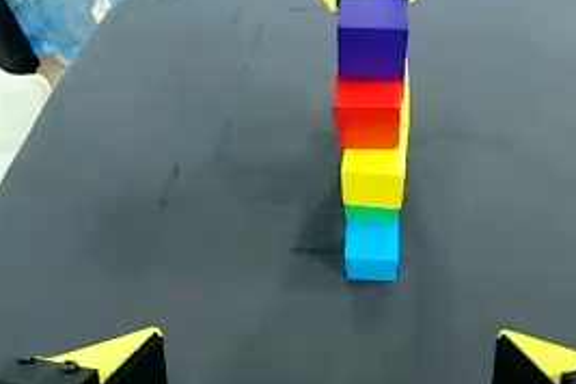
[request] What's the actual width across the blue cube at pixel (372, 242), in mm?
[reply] It measures about 30 mm.
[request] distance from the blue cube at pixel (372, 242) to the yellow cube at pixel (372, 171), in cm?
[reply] Just about 5.7 cm.
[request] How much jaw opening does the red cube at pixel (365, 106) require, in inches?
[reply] Maybe 1.1 in.
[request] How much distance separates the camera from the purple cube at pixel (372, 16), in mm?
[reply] 188 mm.
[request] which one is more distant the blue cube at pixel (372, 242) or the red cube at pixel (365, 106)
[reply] That's the blue cube.
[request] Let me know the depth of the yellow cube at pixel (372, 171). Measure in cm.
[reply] It's about 21.3 cm away.
